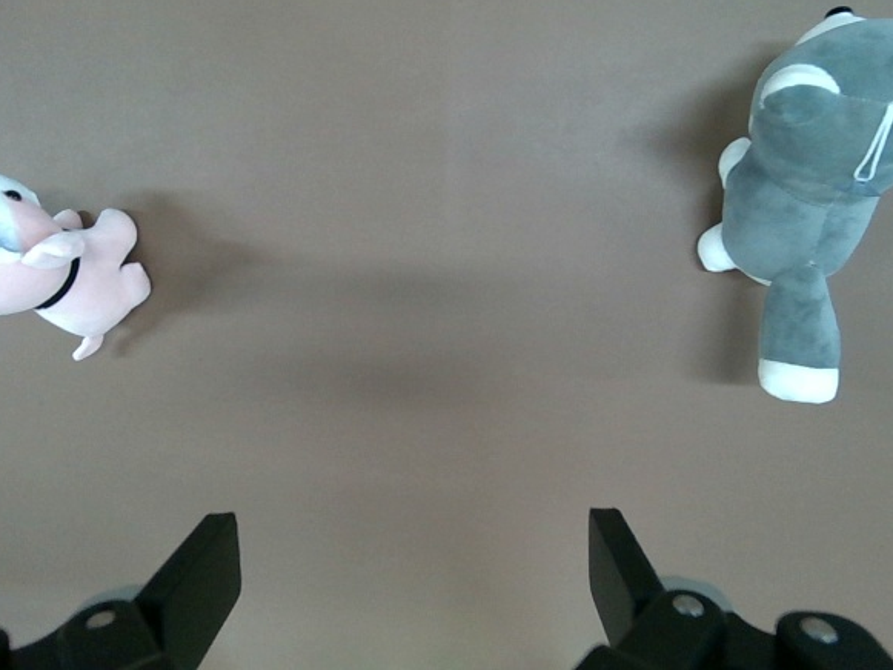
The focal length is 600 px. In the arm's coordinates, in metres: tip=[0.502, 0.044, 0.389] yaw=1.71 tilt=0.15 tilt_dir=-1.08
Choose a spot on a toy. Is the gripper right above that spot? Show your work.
Toy: pixel (847, 102)
Where the gripper would land: (500, 296)
Gap right in the picture: about 0.212 m
Gap up in the picture: about 0.142 m
Picture right, in the arm's axes = (cos(yaw), sin(yaw)) = (cos(1.71), sin(1.71)) = (-0.139, 0.990)
Picture up, in the arm's axes = (-sin(yaw), cos(yaw)) = (-0.990, -0.139)
Move = gap right * picture right + gap up * picture up = 0.212 * (-0.139, 0.990) + 0.142 * (-0.990, -0.139) = (-0.170, 0.190) m
New position = tip + move = (0.502, 0.044) + (-0.170, 0.190) = (0.332, 0.234) m
Length of the move = sqrt((-0.170)^2 + 0.190^2) = 0.255 m
Lined up (within 0.02 m)? 0.255 >= 0.02, so no
